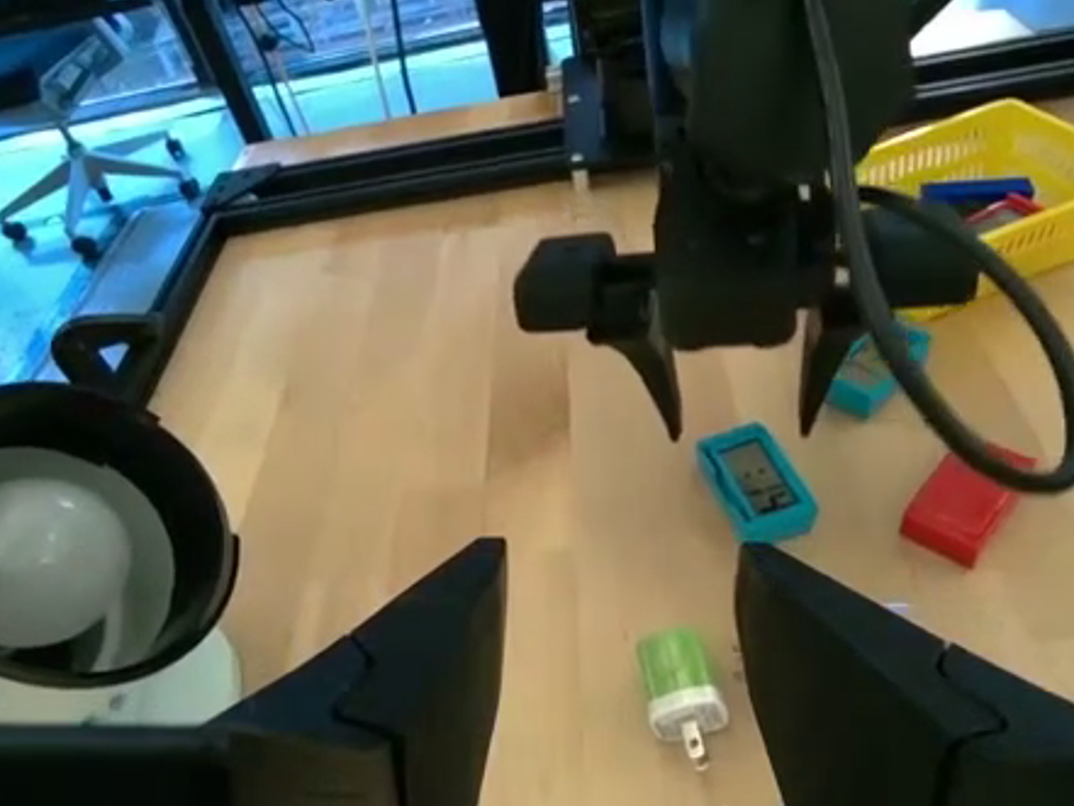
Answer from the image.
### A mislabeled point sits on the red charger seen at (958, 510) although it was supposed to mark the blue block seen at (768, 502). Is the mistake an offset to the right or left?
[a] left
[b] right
b

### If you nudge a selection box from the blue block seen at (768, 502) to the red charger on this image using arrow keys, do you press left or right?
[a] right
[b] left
a

